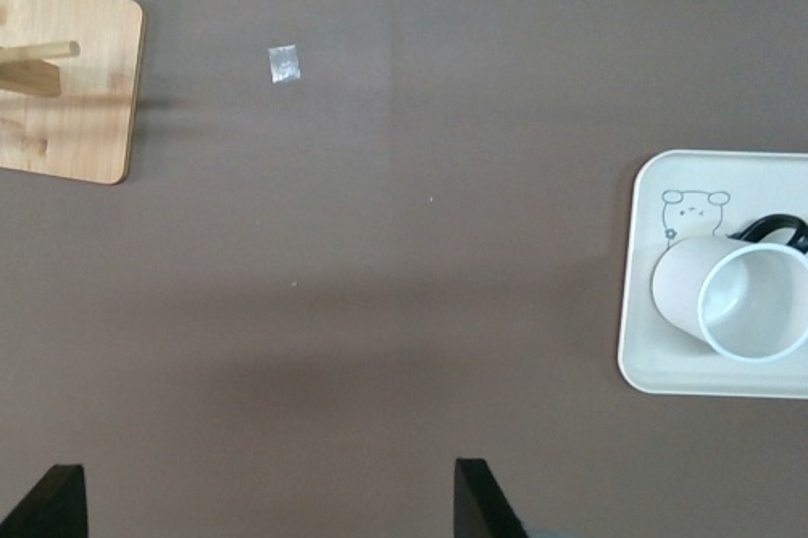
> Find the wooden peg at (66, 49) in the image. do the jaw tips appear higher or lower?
lower
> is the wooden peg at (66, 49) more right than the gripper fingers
nope
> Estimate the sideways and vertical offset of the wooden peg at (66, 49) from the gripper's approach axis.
0.150 metres left and 0.165 metres up
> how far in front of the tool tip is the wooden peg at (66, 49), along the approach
0.255 metres
